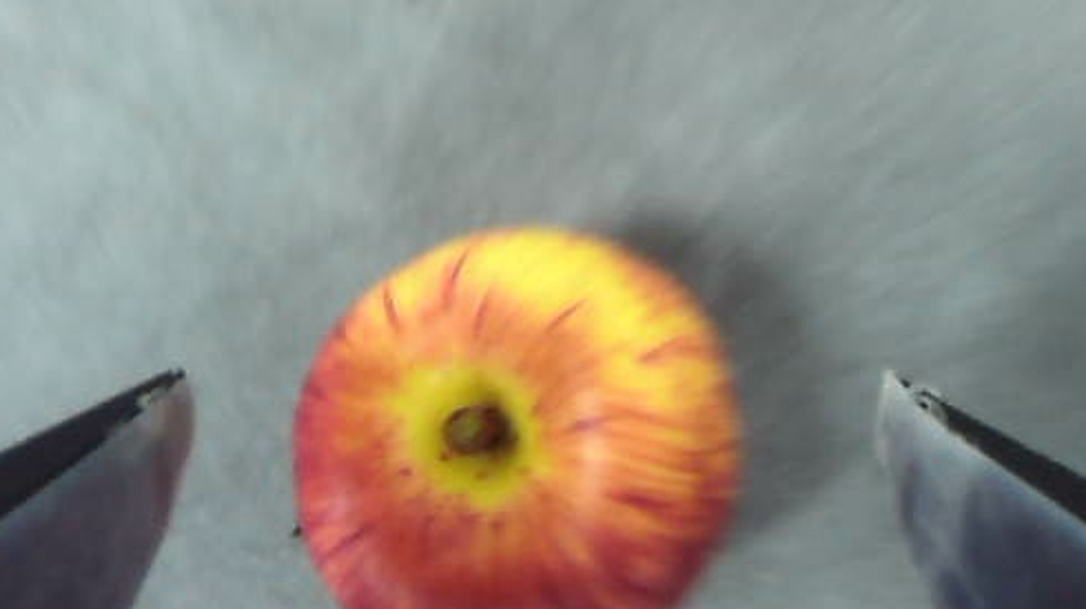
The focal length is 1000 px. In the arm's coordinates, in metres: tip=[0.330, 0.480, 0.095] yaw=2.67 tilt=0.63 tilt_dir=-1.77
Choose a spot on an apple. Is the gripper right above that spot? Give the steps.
Apple: at (515, 446)
Going straight down, the gripper lands at: (567, 402)
Gap right in the image ≈ -0.007 m
Gap up in the image ≈ -0.006 m
Image right, in the arm's axes = (cos(yaw), sin(yaw)) = (cos(2.67), sin(2.67)) = (-0.891, 0.454)
Image up, in the arm's axes = (-sin(yaw), cos(yaw)) = (-0.454, -0.891)
Move = gap right · image right + gap up · image up = -0.007 · (-0.891, 0.454) + (-0.006) · (-0.454, -0.891) = (0.009, 0.002) m
Goal = tip + move = (0.330, 0.480) + (0.009, 0.002) = (0.339, 0.482) m
Length of the move = √(0.009² + 0.002²) = 0.009 m
Lined up (within 0.02 m)? 0.009 < 0.02, so yes
